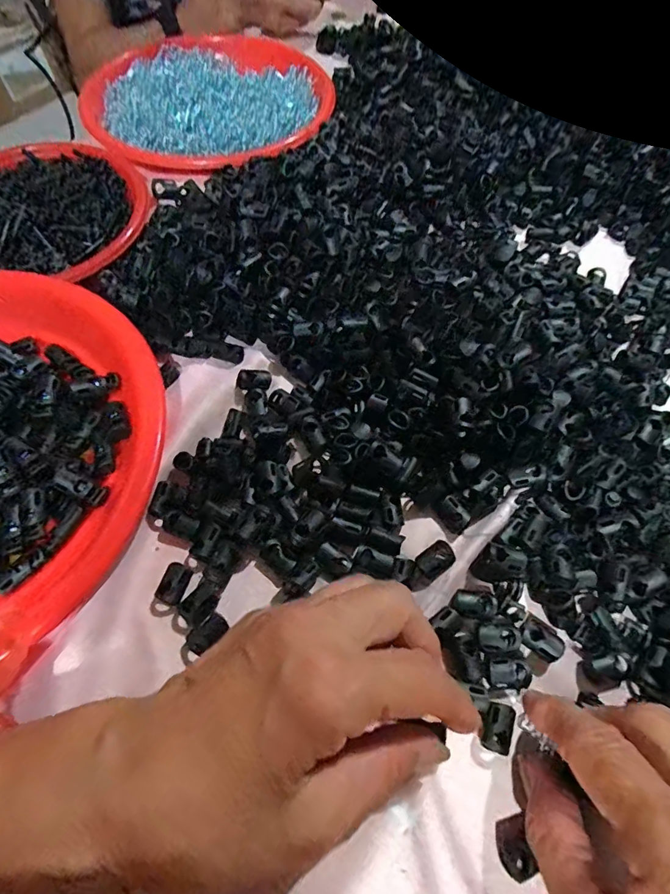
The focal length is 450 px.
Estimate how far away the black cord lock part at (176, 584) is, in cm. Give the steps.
Edges: (184, 563), (164, 605)
Actual size ≈ 2.4 cm
Size in pixels = √((184 - 164)² + (605 - 563)²) = 47 px
Distance from the camera = focal length · actual size / size in pixels = 450 · 2.4 / 47 = 23.0 cm
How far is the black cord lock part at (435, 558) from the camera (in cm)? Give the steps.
Edges: (419, 571), (451, 546)
Actual size ≈ 2.1 cm
Size in pixels = √((451 - 419)² + (571 - 546)²) = 41 px
Distance from the camera = focal length · actual size / size in pixels = 450 · 2.1 / 41 = 23.0 cm
